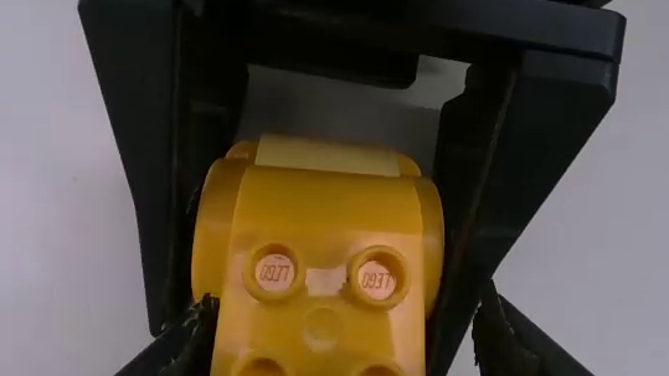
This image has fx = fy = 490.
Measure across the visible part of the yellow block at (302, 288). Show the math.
Actual size: about 4.8 cm
Edges: (193, 288), (438, 288)
Size in pixels = 438 - 193 = 245 px
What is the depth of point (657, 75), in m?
0.177
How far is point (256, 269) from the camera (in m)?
0.085
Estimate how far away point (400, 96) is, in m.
0.160
